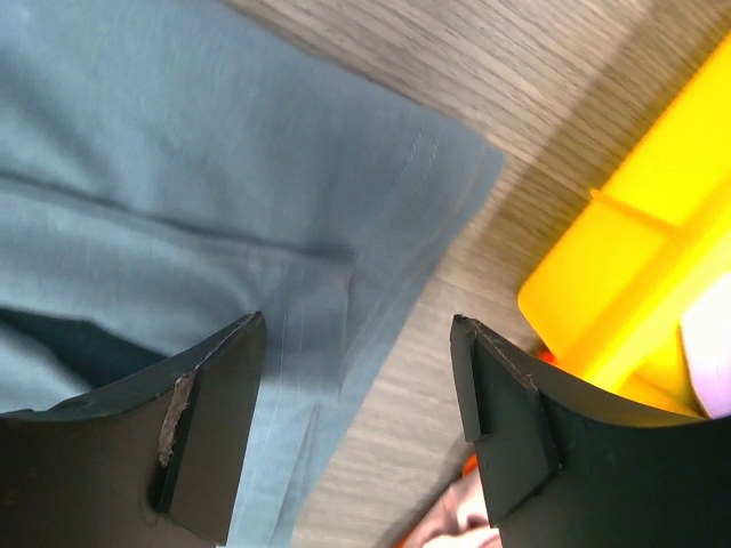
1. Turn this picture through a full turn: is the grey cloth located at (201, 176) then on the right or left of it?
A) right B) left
B)
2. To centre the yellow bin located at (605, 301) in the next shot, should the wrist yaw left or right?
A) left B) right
B)
